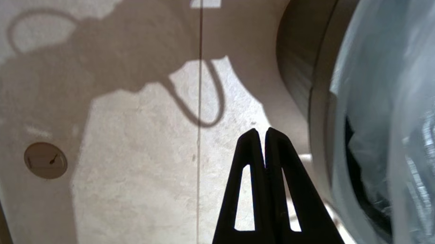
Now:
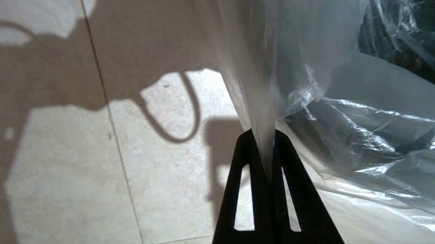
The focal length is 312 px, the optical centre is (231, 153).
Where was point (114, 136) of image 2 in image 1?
[197, 159]
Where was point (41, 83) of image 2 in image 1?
[149, 105]
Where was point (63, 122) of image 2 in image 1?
[158, 141]
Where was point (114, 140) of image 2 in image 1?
[196, 162]
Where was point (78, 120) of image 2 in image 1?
[170, 140]
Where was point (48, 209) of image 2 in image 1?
[125, 212]
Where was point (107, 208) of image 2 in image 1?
[174, 219]
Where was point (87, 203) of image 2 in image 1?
[158, 212]
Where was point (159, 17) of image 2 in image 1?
[261, 65]
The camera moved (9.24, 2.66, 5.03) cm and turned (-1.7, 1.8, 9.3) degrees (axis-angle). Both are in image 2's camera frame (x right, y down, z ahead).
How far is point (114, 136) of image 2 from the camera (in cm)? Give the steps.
Match in image 1: (197, 159)
Lens distortion: small
Corrected for the turn = (197, 159) rotated by (1.7, -1.8, -9.3) degrees = (188, 156)
Parallax in x = 188 - 114 = 74 px
Pixels from centre = 188 - 231 = -43 px
Depth = (focal length · move right - pixels from centre · move ahead) / parallax = (312 · 9.24 - (-43) · 5.03) / 74 = (2882.88 - (-216.29)) / 74 = 3099.17 / 74 = 41.9 cm
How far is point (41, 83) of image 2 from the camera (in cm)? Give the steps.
Match in image 1: (149, 105)
Lens distortion: small
Corrected for the turn = (149, 105) rotated by (1.7, -1.8, -9.3) degrees = (131, 110)
Parallax in x = 131 - 41 = 90 px
Pixels from centre = 131 - 231 = -100 px
Depth = (focal length · move right - pixels from centre · move ahead) / parallax = (312 · 9.24 - (-100) · 5.03) / 90 = (2882.88 - (-503)) / 90 = 3385.88 / 90 = 37.6 cm
